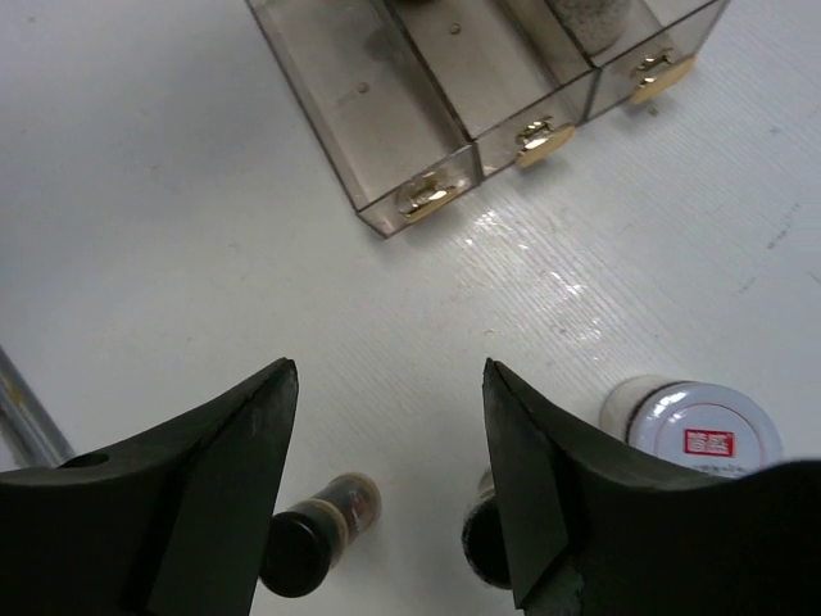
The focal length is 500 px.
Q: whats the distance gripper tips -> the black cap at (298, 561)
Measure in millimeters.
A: The gap between the jaw tips and the black cap at (298, 561) is about 148 millimeters.
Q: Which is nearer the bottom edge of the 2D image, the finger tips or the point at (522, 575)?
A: The point at (522, 575) is closer to the bottom edge than the finger tips.
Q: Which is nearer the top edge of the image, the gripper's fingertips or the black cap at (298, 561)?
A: The gripper's fingertips are closer to the top edge than the black cap at (298, 561).
